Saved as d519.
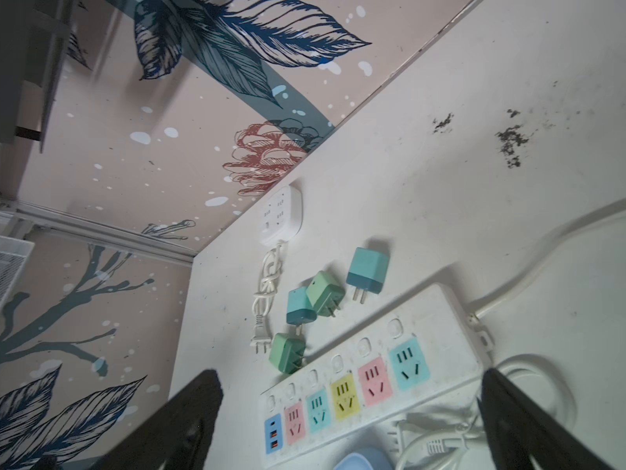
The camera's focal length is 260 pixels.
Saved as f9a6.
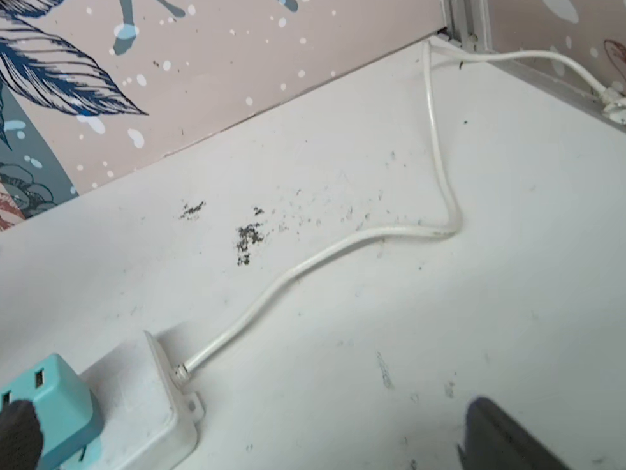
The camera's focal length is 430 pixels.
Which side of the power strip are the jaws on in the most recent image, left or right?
right
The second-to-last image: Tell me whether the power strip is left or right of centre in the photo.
right
